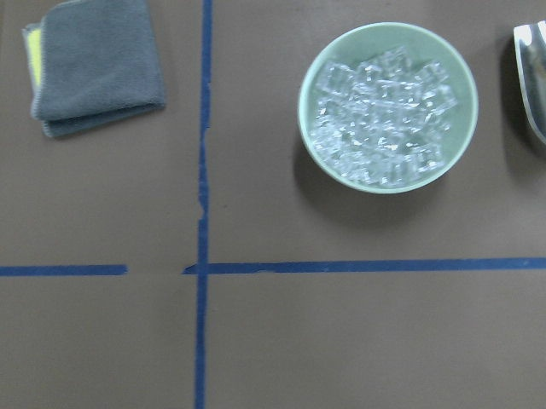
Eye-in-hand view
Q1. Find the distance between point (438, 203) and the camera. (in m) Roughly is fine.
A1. 0.35 m, roughly.

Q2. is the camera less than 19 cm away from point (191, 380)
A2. nope

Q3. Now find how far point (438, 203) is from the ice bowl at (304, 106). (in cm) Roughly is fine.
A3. I'd say 15 cm.

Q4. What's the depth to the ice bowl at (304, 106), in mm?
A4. Looks like 318 mm.

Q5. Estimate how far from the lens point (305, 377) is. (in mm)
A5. It's about 348 mm away.

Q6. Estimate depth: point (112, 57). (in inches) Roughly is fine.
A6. Maybe 15 in.

